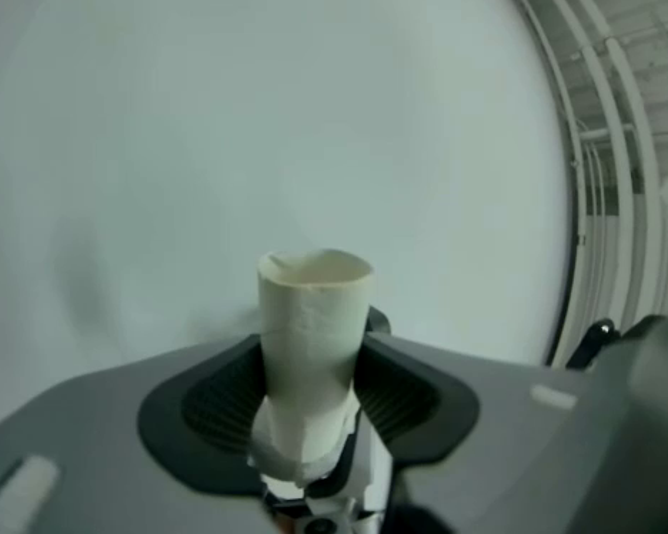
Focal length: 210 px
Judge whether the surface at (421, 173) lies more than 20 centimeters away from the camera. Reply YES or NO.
YES
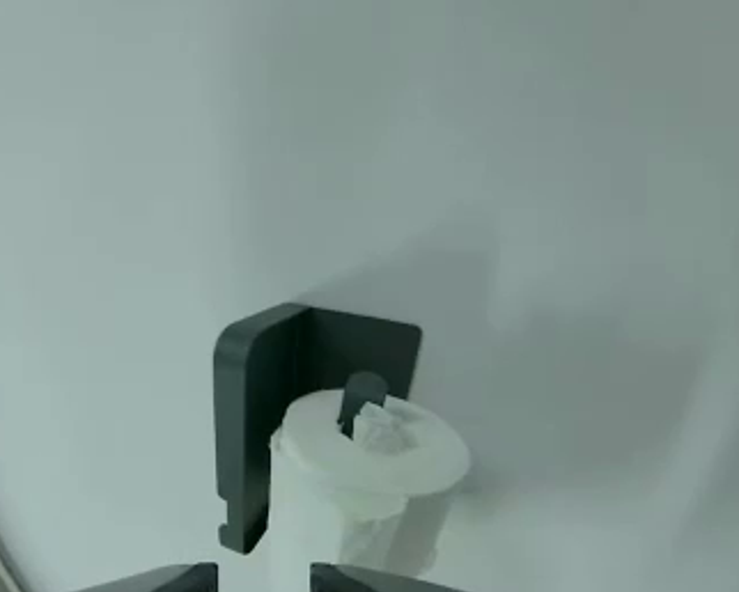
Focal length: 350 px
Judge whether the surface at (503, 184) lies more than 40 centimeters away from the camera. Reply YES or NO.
NO
